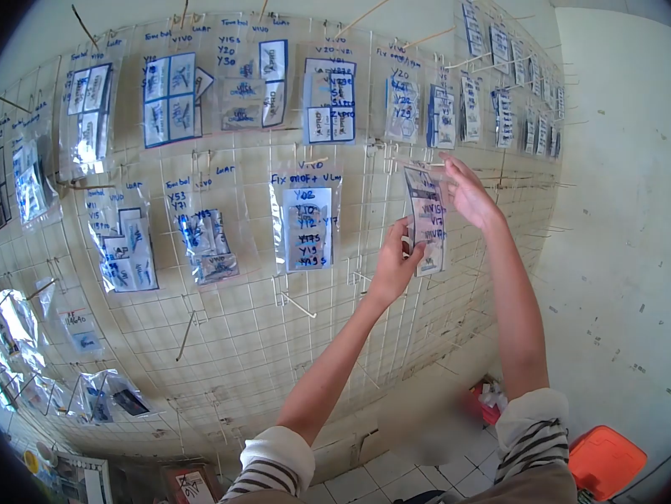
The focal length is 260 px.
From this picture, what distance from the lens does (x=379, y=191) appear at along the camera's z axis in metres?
0.51

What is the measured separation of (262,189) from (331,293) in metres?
0.28

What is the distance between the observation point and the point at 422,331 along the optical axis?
836 mm

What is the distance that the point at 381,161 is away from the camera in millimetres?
481

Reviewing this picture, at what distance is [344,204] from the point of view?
0.49 metres

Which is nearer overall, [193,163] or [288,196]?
[193,163]

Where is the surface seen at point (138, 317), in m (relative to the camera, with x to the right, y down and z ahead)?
(-0.374, 0.126, 0.369)

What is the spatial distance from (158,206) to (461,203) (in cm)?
48.9

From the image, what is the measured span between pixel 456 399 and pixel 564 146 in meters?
1.61

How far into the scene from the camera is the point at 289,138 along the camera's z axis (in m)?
0.39

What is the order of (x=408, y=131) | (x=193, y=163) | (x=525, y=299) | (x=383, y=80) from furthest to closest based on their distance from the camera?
(x=408, y=131)
(x=383, y=80)
(x=193, y=163)
(x=525, y=299)

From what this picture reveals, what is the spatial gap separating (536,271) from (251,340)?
1.56 meters

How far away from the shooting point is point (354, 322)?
1.077ft

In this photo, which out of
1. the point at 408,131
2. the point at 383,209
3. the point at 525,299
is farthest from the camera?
the point at 383,209

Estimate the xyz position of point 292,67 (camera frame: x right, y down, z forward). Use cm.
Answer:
(-6.9, -27.4, 31.2)

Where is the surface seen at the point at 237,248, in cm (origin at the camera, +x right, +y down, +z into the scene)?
(-16.6, -0.5, 41.3)

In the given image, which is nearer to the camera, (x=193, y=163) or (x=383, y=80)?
(x=193, y=163)

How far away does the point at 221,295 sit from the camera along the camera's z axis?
43.3 centimetres

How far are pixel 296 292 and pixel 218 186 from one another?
0.27 metres

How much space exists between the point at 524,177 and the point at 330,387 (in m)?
0.98

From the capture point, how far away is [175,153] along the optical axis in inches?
12.65

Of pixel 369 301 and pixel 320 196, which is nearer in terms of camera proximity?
pixel 369 301

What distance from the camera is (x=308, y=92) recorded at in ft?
1.15
